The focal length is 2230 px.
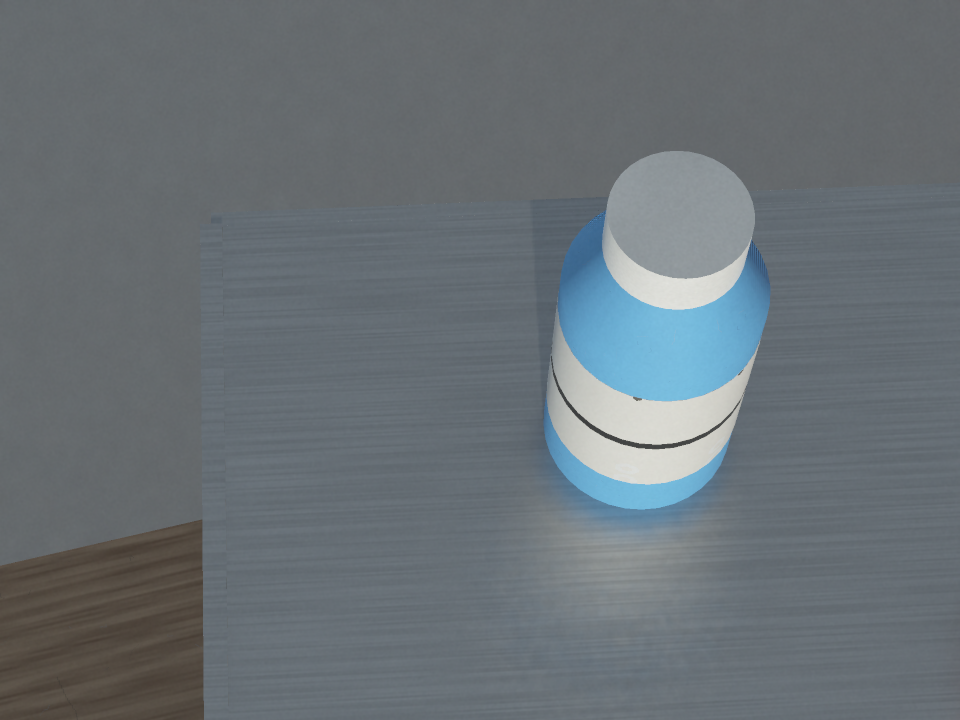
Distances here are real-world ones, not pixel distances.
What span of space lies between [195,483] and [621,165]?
449 millimetres

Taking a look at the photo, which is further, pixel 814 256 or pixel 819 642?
pixel 814 256

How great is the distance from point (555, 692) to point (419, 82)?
4.679 ft

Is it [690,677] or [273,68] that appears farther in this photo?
[273,68]

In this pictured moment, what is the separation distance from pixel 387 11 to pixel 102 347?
397mm

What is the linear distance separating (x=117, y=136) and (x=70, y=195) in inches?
2.66

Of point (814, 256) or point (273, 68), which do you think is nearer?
point (814, 256)

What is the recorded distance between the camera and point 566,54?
75.36 inches

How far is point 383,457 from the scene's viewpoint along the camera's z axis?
1.746 ft

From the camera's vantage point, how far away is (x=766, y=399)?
542mm

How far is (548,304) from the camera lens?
552 millimetres

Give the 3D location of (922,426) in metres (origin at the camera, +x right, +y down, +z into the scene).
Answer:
(0.107, 0.016, 0.540)

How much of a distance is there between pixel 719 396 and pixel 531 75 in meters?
1.443

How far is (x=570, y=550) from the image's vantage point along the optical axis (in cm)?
52.3

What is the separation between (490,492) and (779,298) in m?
0.090

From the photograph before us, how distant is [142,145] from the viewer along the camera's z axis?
6.105 ft

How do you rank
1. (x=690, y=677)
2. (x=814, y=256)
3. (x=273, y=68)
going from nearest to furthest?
(x=690, y=677)
(x=814, y=256)
(x=273, y=68)

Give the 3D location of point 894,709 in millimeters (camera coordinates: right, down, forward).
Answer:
(94, 80, 507)

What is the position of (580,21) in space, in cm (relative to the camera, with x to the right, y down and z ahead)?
(8.7, -29.3, 193.0)

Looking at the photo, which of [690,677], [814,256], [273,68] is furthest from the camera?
[273,68]

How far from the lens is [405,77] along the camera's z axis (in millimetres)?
1899

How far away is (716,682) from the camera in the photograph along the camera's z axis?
1.670 feet

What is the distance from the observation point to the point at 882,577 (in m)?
0.522
